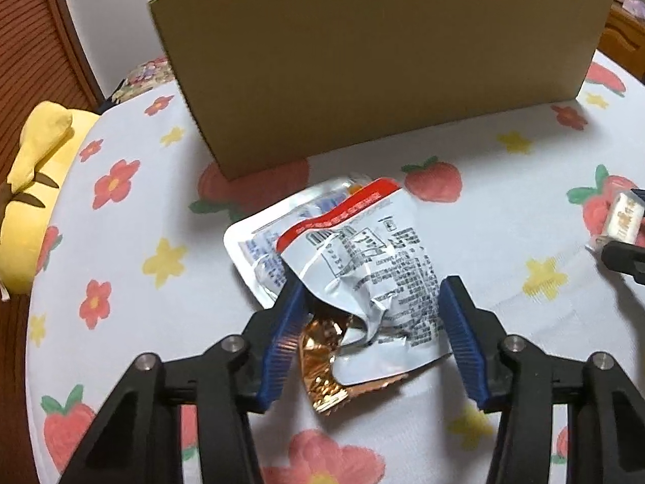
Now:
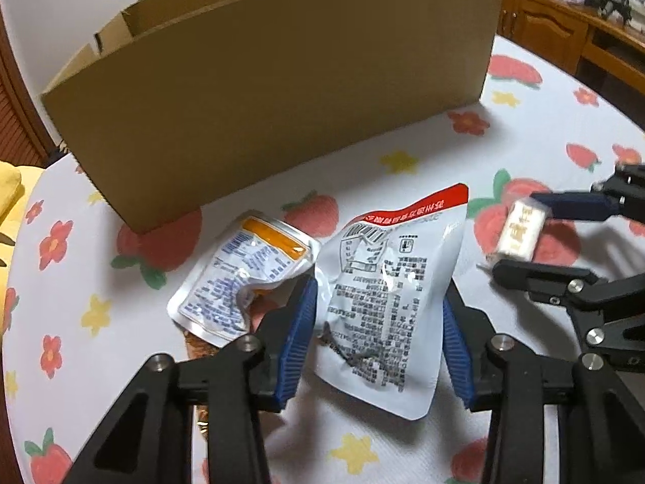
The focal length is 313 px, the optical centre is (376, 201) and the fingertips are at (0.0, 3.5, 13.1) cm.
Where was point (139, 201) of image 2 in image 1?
[243, 139]
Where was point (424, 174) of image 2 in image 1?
[535, 157]
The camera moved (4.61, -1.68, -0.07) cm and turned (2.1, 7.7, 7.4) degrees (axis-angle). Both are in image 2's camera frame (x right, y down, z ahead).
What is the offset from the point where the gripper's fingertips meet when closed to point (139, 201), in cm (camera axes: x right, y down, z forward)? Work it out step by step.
In image 1: (243, 139)
Lens distortion: too large to triangulate
Estimated depth ≈ 15.4 cm
Right of the camera ≈ -14.9 cm
Down from the camera ≈ 0.0 cm
From the fingertips = (right, down, depth) - fingertips = (-14.9, 0.0, 15.4) - (0.0, 3.5, 13.1) = (-14.9, -3.5, 2.3) cm
Is that point where the fingertips would close? no
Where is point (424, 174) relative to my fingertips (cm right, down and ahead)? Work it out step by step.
In image 1: (535, 157)
Lens distortion: too large to triangulate
Estimated depth ≈ 20.7 cm
Right of the camera = (x - centre x) * depth / focal length = (424 - 376) * 20.7 / 313 = 3.2 cm
Down from the camera = (y - centre y) * depth / focal length = (174 - 201) * 20.7 / 313 = -1.8 cm
From the fingertips = (right, down, depth) - fingertips = (3.2, -1.8, 20.7) - (0.0, 3.5, 13.1) = (3.2, -5.3, 7.6) cm
Is that point where the fingertips would close? no
